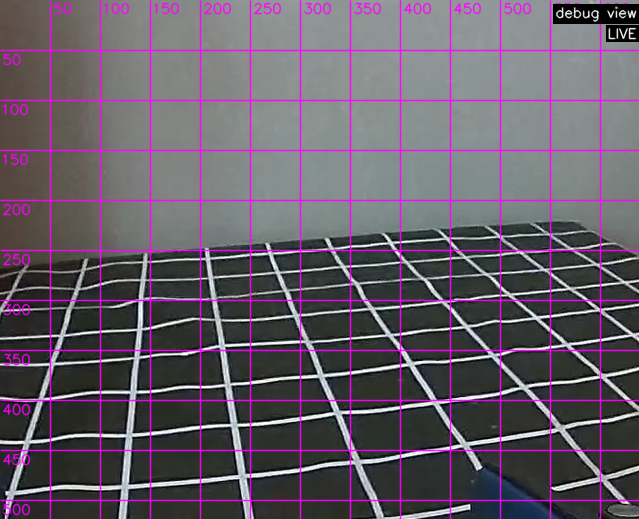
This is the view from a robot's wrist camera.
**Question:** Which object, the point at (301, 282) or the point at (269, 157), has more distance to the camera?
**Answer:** point at (269, 157)

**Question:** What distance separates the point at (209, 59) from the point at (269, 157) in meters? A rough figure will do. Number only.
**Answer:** 0.09

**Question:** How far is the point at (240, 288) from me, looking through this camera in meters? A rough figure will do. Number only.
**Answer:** 0.47

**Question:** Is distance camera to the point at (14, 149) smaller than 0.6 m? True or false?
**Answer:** True.

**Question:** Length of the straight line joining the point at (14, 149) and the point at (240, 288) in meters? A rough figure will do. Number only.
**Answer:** 0.22

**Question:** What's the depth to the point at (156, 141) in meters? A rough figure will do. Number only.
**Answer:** 0.54

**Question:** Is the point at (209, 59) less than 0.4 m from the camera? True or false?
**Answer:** False.

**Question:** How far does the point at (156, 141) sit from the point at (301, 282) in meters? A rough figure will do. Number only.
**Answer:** 0.17

